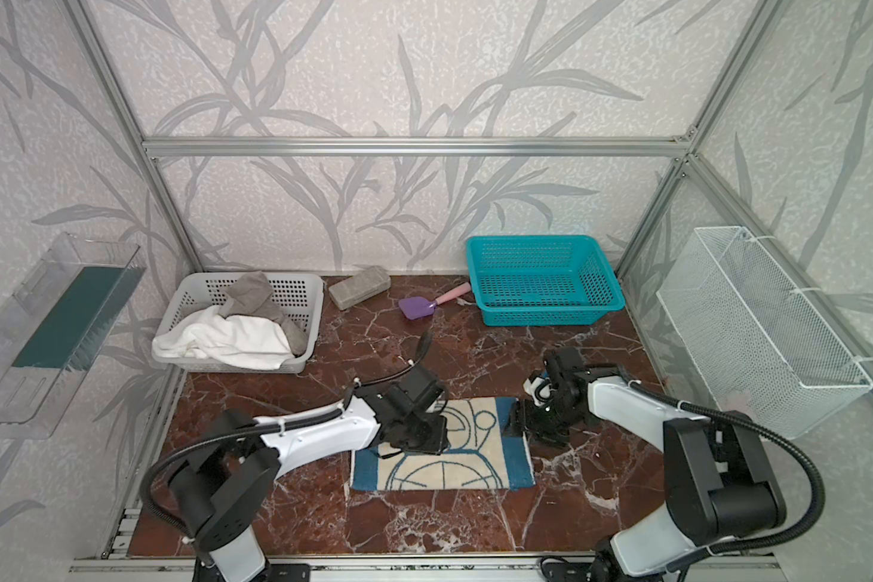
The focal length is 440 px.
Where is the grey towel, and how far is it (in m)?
(250, 293), 1.066 m
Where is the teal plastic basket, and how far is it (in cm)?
(516, 279), 123.4 cm
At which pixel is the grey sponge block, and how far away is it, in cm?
(372, 280), 119.1 cm
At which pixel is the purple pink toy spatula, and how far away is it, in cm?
(413, 307), 118.0 cm
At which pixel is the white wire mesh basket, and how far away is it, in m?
(775, 351), 0.635 m
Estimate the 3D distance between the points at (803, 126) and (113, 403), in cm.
137.1
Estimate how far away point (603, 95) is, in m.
0.91
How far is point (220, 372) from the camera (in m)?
1.03
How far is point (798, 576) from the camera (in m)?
0.76
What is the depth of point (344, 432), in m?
0.57
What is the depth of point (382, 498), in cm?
85.8
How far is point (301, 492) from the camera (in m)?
0.87
